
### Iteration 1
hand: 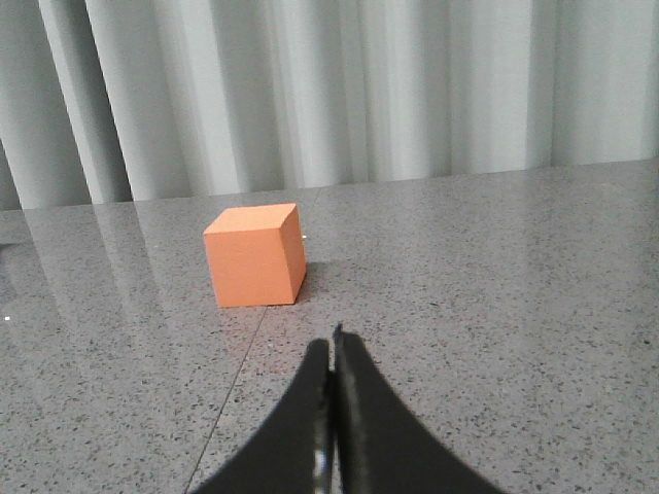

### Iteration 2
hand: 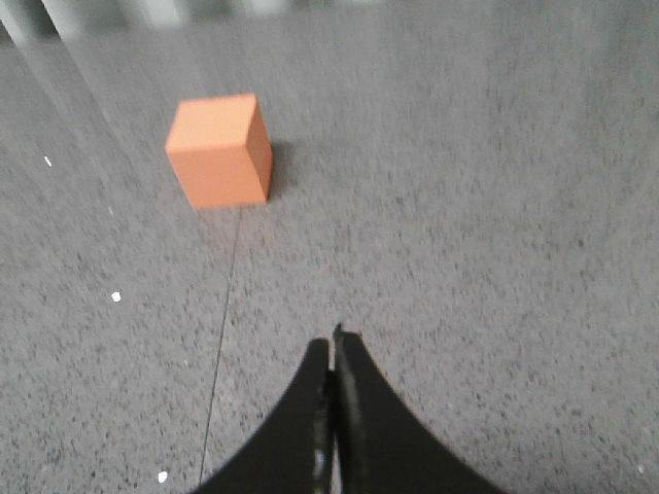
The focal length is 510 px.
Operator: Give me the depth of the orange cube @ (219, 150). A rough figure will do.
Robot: 14in
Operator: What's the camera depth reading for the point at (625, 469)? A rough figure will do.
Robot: 10in
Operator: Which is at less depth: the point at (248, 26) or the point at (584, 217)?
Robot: The point at (584, 217)
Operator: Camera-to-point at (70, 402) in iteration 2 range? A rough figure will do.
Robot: 12in
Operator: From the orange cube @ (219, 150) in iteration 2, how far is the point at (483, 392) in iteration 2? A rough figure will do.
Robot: 9in
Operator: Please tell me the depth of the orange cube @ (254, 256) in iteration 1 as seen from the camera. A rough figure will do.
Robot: 15in
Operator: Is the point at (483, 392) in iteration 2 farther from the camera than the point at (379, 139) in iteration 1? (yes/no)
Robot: No
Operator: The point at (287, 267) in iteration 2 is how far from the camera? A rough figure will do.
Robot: 14in
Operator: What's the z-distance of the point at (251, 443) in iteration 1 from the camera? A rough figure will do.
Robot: 3in
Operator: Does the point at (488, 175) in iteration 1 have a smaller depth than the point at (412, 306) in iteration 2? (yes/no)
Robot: No
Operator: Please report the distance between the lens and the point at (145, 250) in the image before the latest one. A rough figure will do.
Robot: 21in
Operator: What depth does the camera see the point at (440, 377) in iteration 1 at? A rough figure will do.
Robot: 11in
